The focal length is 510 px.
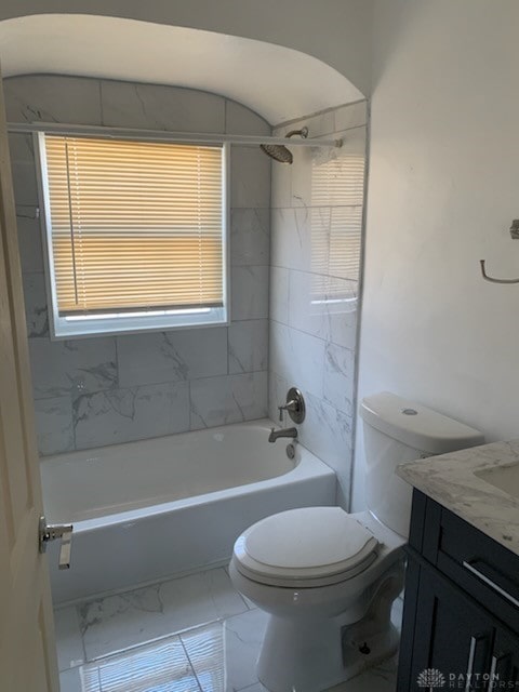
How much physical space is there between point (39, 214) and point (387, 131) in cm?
160

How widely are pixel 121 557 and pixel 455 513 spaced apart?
1.52 metres

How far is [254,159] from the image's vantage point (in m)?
2.79

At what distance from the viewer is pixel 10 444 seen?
88 centimetres

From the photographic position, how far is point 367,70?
2.01m

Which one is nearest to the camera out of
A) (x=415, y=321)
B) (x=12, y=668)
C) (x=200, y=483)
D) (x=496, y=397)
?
(x=12, y=668)

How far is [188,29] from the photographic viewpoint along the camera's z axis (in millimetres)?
1777

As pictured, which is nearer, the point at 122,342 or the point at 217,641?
the point at 217,641

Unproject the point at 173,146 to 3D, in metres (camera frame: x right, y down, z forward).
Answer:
(-0.44, -1.03, 2.63)

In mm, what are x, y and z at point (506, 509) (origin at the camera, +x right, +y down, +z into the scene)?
(530, 352, 1093)

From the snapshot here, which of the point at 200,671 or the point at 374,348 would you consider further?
the point at 374,348

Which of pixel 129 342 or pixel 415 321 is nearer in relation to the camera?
pixel 415 321

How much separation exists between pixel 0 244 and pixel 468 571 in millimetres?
1171

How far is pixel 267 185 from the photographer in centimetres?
285

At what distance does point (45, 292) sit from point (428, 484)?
1.99 meters

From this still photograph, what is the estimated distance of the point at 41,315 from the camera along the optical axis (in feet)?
8.13

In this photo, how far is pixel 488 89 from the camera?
4.99ft

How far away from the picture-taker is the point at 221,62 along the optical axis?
2.12 m

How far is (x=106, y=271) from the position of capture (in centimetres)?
262

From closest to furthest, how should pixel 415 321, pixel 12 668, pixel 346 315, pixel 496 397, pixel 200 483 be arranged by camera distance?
pixel 12 668
pixel 496 397
pixel 415 321
pixel 346 315
pixel 200 483

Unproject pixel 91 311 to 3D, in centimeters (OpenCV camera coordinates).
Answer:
(-87, -18, 263)

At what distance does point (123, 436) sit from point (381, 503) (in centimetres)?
153

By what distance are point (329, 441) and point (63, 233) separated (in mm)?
1661
